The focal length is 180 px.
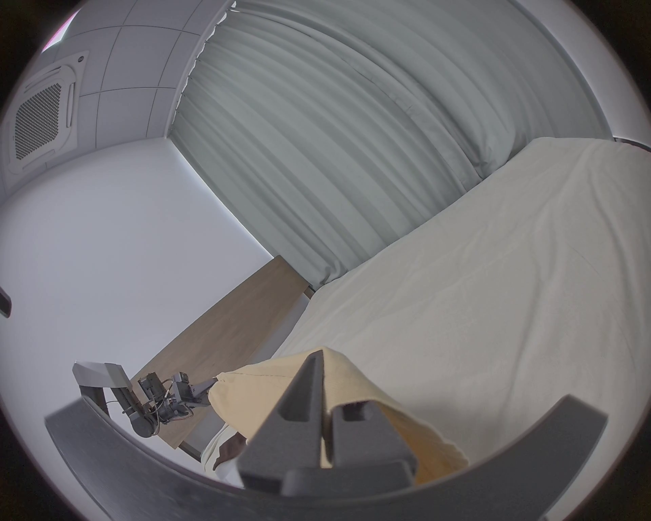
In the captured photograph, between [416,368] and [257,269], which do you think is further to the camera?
[257,269]

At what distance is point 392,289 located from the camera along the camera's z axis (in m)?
0.67

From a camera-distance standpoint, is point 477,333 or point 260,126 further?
point 260,126

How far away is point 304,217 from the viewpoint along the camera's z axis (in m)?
1.29

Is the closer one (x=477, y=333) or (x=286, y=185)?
(x=477, y=333)

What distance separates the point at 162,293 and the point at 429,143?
1.84m

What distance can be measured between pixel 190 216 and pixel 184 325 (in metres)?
0.91

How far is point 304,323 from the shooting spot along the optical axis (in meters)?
1.08

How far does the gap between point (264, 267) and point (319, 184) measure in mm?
782

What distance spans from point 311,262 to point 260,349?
0.76m

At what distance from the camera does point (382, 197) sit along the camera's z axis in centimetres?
102.7

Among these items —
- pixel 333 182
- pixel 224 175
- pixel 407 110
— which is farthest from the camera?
pixel 224 175

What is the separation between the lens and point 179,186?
1.30 m

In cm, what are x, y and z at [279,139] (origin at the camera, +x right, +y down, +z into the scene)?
(-31.6, -85.2, 106.2)

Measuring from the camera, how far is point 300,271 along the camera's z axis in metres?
1.49

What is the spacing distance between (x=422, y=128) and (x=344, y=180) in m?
0.55

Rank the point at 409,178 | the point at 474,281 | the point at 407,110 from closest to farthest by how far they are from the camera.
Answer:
the point at 474,281 < the point at 407,110 < the point at 409,178

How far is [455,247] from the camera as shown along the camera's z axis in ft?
1.77

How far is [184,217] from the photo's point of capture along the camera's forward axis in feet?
3.99

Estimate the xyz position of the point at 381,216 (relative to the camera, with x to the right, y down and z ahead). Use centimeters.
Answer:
(36.5, -29.1, 108.4)

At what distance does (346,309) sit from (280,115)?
1280mm

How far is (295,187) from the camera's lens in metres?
1.23

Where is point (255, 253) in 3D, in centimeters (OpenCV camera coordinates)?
(-60.9, -6.8, 148.8)
